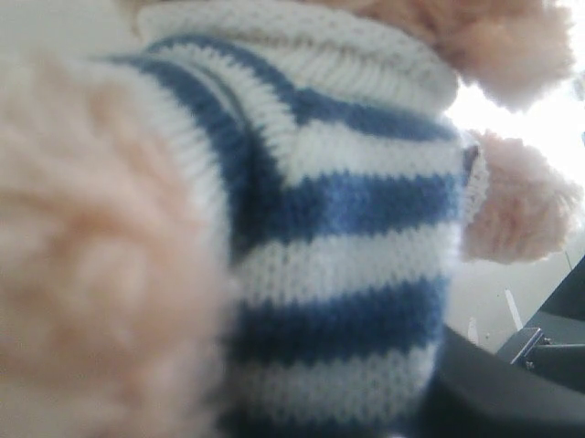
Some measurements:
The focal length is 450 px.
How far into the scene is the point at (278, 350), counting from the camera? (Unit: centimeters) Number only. 6.9
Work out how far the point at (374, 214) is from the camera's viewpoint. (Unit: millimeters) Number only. 72
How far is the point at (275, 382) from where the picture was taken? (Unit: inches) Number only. 2.7
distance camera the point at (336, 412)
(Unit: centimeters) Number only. 6.9
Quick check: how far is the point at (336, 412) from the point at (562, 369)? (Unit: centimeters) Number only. 50.3
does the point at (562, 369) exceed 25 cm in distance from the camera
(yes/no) Yes.
